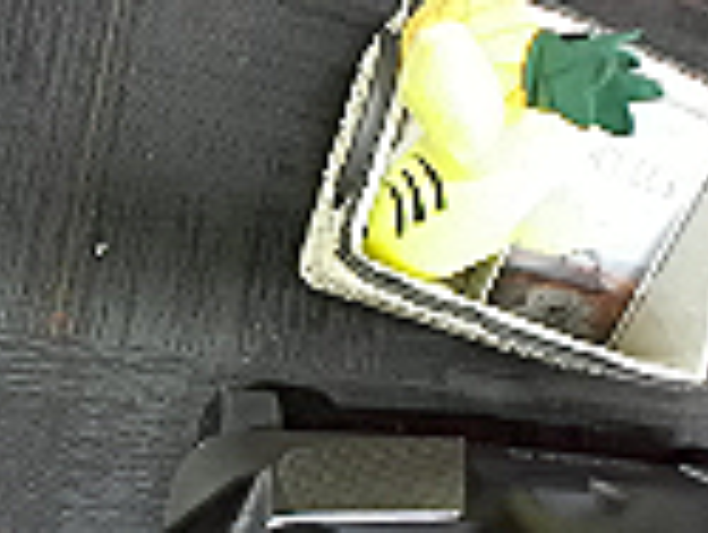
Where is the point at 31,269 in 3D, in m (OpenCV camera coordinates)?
(-0.312, 0.003, 0.476)

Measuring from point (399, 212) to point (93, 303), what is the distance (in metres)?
0.315

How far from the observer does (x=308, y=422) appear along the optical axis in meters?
0.548

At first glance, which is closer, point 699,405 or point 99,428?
point 99,428

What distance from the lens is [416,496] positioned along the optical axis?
31.1cm

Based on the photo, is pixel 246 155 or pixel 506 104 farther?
pixel 246 155

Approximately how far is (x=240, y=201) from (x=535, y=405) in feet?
1.424

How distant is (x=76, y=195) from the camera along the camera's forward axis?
49.3 centimetres

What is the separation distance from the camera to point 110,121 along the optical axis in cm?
50.7

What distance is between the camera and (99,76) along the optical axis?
506 mm

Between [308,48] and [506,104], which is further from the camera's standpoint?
[308,48]

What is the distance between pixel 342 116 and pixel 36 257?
35.1cm

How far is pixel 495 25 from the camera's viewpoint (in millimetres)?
338

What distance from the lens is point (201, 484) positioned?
344 mm

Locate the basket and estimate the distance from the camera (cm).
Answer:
(682, 269), 54.1 cm

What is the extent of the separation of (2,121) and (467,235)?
0.448 metres

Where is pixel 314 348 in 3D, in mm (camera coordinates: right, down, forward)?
(-44, 91, 557)

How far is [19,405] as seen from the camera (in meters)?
0.466
